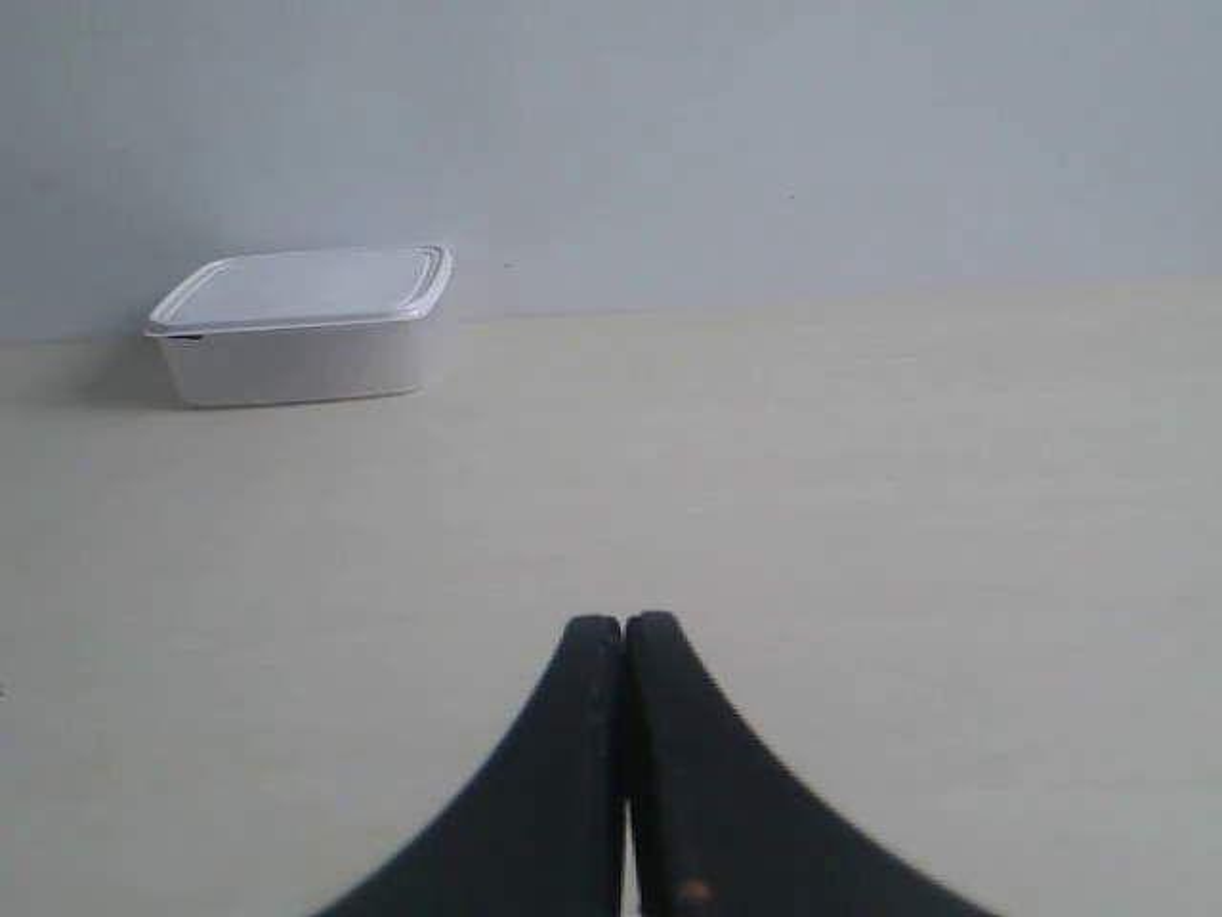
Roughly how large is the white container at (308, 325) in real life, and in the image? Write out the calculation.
Physical span ≈ 18.0 cm
Opposite edges: (148, 336), (432, 319)
Span in the image = √((432 - 148)² + (336 - 319)²) = 285 px
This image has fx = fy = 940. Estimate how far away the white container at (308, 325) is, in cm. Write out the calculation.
Distance from the camera = focal length · physical span / span in the image = 940 · 18.0 / 285 = 59.4 cm
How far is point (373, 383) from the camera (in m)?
0.62
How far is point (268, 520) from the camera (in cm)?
50.8
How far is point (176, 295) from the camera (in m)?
0.65
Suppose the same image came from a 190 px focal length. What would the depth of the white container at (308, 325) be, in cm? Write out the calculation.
Distance from the camera = focal length · physical span / span in the image = 190 · 18.0 / 285 = 12.0 cm
